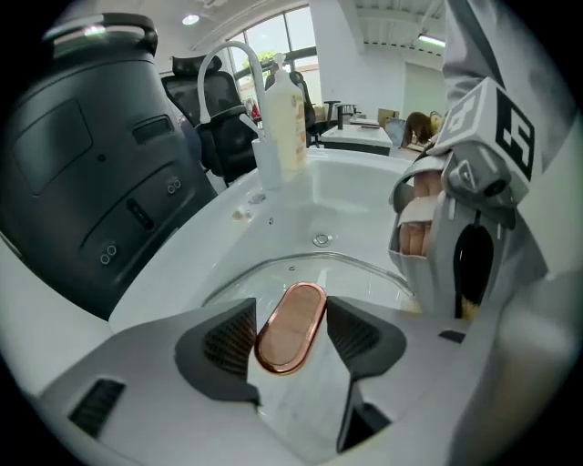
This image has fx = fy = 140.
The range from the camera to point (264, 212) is 278 mm.
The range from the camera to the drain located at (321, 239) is 406 mm.
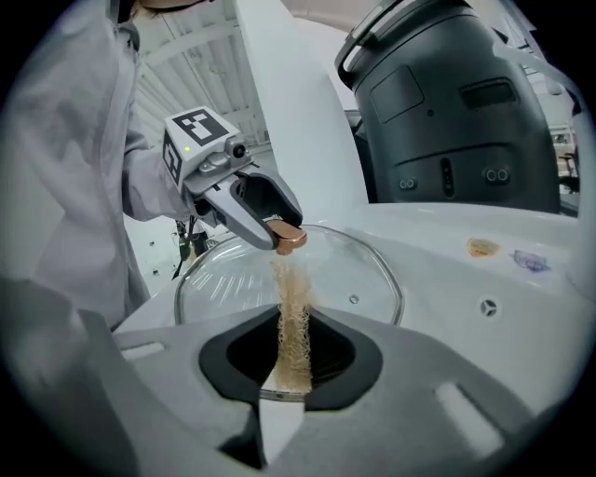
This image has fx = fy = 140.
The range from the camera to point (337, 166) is 392 mm.
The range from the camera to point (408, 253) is 156 mm.
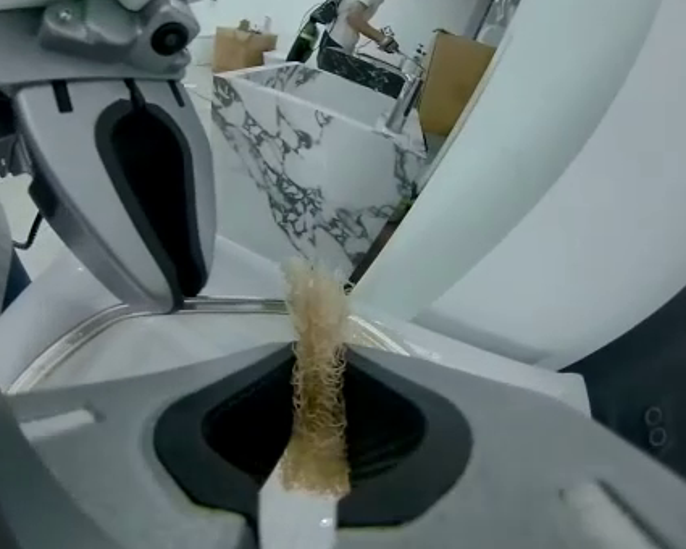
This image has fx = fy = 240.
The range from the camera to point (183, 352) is 141 mm.
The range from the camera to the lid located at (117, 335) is 124 mm.
